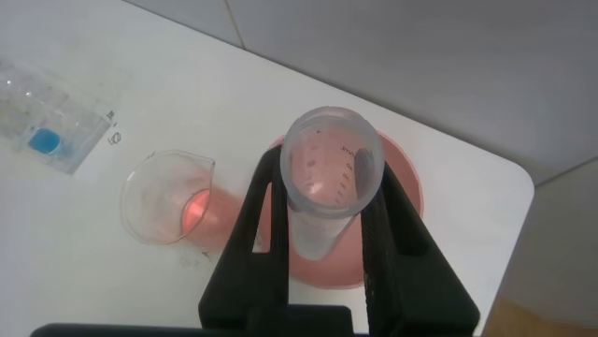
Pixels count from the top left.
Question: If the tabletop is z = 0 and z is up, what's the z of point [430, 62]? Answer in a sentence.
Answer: Its height is 9.5 centimetres.

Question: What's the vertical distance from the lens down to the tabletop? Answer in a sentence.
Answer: The camera is at 32.7 centimetres.

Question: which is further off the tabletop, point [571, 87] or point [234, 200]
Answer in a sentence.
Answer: Point [571, 87] is higher.

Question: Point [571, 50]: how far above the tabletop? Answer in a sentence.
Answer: It's 14.6 centimetres up.

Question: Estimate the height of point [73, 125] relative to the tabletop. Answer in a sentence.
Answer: Its height is 2.7 centimetres.

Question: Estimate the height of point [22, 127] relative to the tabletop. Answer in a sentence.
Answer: It's 3.2 centimetres up.

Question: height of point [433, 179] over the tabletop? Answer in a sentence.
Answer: Its height is 0.0 centimetres.

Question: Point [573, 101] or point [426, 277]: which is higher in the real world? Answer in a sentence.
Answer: Point [426, 277] is higher.

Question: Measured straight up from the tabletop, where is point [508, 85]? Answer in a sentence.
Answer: Its height is 9.9 centimetres.

